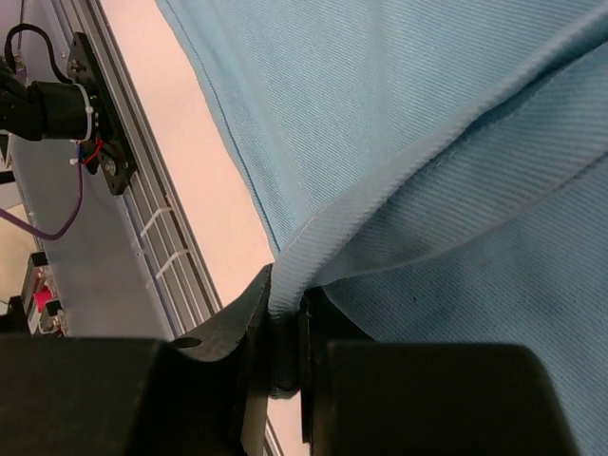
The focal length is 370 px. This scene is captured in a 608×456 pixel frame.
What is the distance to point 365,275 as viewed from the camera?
6.35 inches

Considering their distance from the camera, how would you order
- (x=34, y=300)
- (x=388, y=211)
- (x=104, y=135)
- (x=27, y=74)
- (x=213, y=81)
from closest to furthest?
(x=388, y=211) → (x=213, y=81) → (x=104, y=135) → (x=27, y=74) → (x=34, y=300)

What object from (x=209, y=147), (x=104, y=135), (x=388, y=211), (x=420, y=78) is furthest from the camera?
(x=104, y=135)

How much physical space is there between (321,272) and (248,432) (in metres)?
0.055

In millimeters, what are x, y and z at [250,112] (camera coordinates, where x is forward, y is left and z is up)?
(240, 35, 78)

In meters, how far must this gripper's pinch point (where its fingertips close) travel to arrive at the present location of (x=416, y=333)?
0.060

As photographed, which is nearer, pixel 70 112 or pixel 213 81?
pixel 213 81

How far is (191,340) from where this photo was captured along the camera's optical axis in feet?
0.246

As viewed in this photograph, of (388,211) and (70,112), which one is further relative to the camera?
(70,112)

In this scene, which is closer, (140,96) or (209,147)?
(209,147)

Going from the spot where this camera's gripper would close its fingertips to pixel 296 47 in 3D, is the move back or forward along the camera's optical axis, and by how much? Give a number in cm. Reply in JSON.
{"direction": "forward", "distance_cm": 5.3}

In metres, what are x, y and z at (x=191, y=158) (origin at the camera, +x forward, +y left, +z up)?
(0.327, 0.099, 0.066)

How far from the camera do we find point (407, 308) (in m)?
0.158

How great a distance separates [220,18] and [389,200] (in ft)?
0.635

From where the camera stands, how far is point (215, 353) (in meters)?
0.064

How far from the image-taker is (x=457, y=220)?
0.128 m

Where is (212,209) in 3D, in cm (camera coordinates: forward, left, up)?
(31.6, 7.8, 2.1)

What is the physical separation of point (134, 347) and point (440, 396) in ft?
0.090

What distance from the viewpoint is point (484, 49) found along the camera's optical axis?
0.143 meters

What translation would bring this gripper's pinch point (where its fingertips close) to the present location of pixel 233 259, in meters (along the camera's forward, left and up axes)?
(0.157, 0.052, -0.005)

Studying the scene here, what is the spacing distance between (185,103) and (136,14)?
11.9 centimetres

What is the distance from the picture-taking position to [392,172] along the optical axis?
0.437 ft

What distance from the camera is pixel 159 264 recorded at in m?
0.410

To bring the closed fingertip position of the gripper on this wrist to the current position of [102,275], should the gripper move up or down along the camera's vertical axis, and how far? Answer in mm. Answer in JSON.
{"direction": "down", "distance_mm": 47}

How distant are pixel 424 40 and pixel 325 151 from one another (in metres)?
0.074

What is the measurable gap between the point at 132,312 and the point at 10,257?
1.049 meters

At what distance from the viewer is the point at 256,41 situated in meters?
0.224
